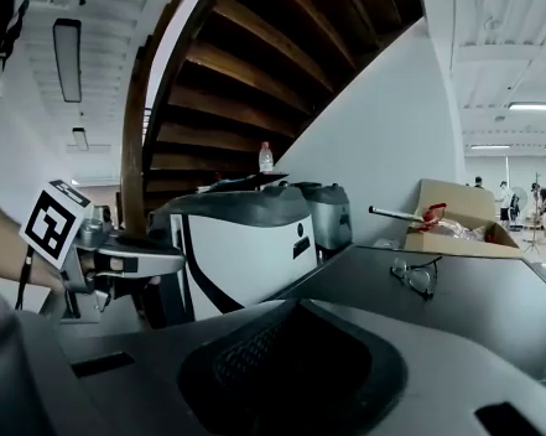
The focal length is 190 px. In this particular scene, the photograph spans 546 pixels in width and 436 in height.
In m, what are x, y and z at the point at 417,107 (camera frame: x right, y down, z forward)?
(1.073, -0.842, 1.011)

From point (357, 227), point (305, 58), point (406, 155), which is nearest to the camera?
point (305, 58)

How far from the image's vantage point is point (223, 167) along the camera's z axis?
1679mm

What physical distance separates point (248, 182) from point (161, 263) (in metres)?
0.509

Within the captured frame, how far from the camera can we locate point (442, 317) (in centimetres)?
21.2

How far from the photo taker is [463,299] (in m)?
0.231

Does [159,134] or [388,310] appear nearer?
[388,310]

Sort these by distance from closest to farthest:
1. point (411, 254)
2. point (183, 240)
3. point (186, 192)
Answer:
point (411, 254), point (183, 240), point (186, 192)

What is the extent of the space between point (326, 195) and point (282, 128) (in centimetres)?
81.7

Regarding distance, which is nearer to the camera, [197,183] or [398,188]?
[398,188]

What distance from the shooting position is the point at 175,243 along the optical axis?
25.85 inches

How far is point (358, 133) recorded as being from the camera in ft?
4.432

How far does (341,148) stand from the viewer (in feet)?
4.834

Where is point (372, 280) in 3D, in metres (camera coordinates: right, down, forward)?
(0.227, 0.151, 0.388)

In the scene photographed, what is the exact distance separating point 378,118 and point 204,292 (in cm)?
161.2

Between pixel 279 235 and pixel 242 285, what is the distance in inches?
7.44

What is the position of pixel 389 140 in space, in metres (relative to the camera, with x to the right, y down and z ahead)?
(0.900, -0.608, 1.210)

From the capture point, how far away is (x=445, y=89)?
84.8 centimetres

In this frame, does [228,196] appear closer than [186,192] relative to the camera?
Yes

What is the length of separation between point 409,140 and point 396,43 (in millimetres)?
855

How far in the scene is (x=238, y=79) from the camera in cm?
95.7

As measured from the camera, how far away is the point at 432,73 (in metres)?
0.865

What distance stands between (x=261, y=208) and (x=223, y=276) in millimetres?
241
